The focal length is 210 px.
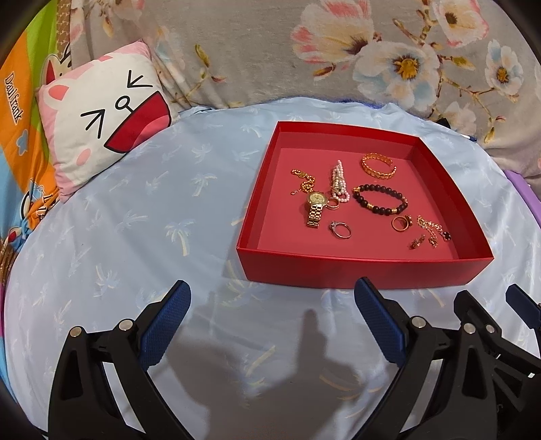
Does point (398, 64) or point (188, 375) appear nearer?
point (188, 375)

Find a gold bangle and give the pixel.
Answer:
(378, 166)

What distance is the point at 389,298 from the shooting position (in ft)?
0.499

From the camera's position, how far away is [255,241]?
190 mm

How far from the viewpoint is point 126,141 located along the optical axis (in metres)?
0.358

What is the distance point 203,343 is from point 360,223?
0.629 feet

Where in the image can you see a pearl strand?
(337, 183)

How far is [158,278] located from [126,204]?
158mm

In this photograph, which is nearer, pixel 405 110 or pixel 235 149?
pixel 235 149

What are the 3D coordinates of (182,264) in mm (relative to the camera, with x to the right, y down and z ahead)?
(-87, 44, 189)

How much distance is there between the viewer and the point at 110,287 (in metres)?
0.167

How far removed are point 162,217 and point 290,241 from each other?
160mm

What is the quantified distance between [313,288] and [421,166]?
0.258 meters

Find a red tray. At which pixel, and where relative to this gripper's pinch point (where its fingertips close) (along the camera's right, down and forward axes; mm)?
[365, 271], offset (69, 3, 7)

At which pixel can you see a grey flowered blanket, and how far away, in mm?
(304, 51), 338 mm

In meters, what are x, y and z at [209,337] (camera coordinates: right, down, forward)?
(-0.049, 0.093, 0.141)

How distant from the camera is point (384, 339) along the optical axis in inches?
2.71

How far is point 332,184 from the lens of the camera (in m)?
0.253

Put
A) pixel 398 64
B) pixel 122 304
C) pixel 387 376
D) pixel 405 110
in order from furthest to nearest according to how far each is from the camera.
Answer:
pixel 405 110 > pixel 398 64 > pixel 122 304 > pixel 387 376

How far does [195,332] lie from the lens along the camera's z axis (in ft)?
0.468

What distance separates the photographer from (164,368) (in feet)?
0.388

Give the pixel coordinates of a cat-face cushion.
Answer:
(101, 115)

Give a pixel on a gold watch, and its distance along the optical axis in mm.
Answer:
(314, 206), 209 mm
